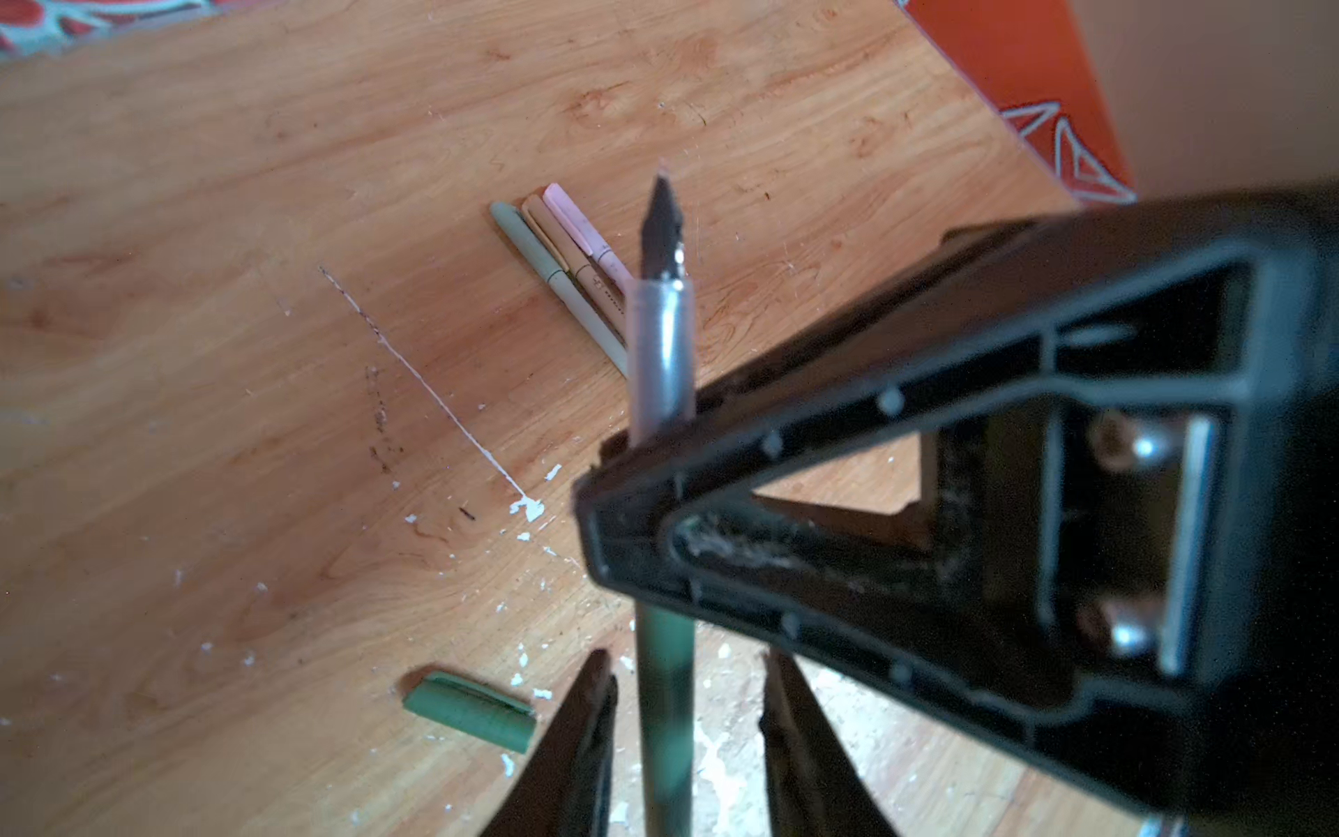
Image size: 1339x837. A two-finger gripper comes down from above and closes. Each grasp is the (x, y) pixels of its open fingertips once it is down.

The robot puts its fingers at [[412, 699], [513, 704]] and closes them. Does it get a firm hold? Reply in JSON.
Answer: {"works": false, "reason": "too_narrow"}

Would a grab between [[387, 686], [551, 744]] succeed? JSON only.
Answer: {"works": true}

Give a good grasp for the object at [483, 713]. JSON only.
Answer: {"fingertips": [[391, 677], [555, 732]]}

